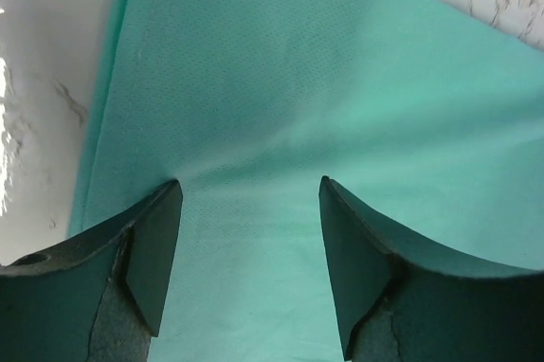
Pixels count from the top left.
For the fingertips to be even with the teal cloth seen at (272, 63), the arm must advance 3.5cm.
The lateral move that lines the hand up with the teal cloth is 1.0cm right.
